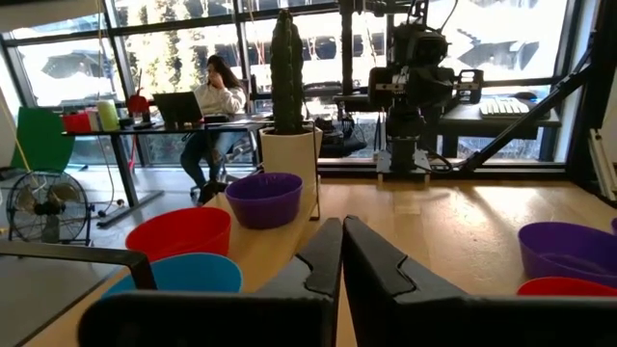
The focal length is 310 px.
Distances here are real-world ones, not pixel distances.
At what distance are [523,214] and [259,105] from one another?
9.637 ft

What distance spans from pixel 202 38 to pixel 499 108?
3063 millimetres

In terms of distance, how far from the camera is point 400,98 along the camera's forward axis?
531 mm

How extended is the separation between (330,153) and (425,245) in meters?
2.15

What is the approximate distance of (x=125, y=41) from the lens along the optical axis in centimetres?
340.0

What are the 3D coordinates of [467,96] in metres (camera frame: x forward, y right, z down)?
(0.542, 0.272, -0.139)

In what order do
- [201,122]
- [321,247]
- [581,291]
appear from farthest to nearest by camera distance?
[201,122]
[581,291]
[321,247]

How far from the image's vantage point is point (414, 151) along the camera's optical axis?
2.394 ft

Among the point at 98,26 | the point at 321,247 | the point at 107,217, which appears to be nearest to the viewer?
the point at 321,247

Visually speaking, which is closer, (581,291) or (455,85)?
(581,291)

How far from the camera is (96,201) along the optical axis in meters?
2.72

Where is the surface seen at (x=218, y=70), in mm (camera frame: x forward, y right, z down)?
(2563, -767, -872)

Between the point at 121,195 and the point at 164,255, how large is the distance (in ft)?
9.66

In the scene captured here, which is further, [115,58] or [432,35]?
[115,58]

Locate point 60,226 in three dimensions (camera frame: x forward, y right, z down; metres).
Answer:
(2.300, -1.873, 0.369)

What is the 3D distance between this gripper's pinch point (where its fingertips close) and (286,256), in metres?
0.33

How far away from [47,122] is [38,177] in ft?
2.69

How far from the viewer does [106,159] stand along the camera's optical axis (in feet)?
9.91

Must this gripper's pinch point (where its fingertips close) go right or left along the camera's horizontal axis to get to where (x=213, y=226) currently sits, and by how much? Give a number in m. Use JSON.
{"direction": "left", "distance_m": 0.146}

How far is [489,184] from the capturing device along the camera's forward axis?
690 mm

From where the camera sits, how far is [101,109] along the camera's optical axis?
2054 mm

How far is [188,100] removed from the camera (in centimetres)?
216.4

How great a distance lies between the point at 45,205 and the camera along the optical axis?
7.335ft

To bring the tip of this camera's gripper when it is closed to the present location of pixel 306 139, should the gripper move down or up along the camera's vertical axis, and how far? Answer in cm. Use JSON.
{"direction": "up", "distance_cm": 9.3}

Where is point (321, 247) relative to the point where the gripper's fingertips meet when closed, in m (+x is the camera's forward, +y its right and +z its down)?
(-0.031, -0.008, -0.001)

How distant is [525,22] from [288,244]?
10.749ft
